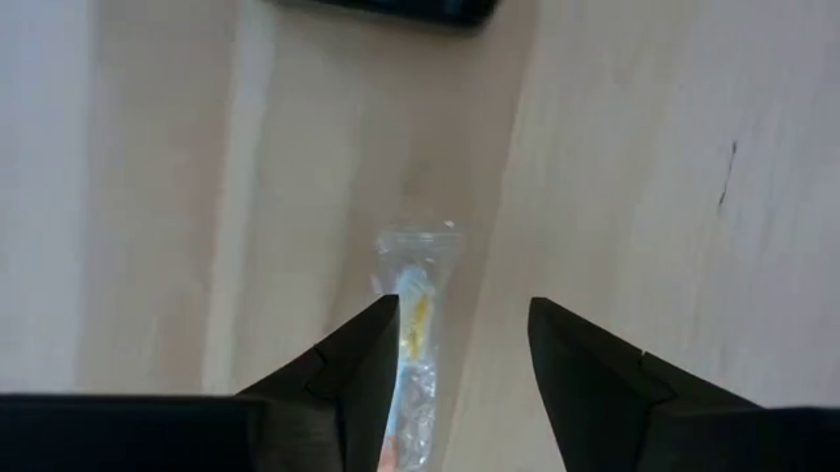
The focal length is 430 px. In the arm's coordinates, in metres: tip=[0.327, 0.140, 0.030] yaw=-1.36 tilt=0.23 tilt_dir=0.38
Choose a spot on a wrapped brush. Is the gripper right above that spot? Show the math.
Wrapped brush: at (414, 327)
Going straight down, the gripper lands at: (457, 280)
Offset right in the image ≈ -0.015 m
Offset up in the image ≈ -0.017 m
Image right, in the arm's axes = (cos(yaw), sin(yaw)) = (cos(-1.36), sin(-1.36)) = (0.209, -0.978)
Image up, in the arm's axes = (-sin(yaw), cos(yaw)) = (0.978, 0.209)
Move = offset right * image right + offset up * image up = -0.015 * (0.209, -0.978) + (-0.017) * (0.978, 0.209) = (-0.020, 0.011) m
Goal = tip + move = (0.327, 0.140) + (-0.020, 0.011) = (0.307, 0.151) m
Distance to move = sqrt((-0.020)^2 + 0.011^2) = 0.023 m
Lined up (within 0.02 m)? 0.023 >= 0.02, so no
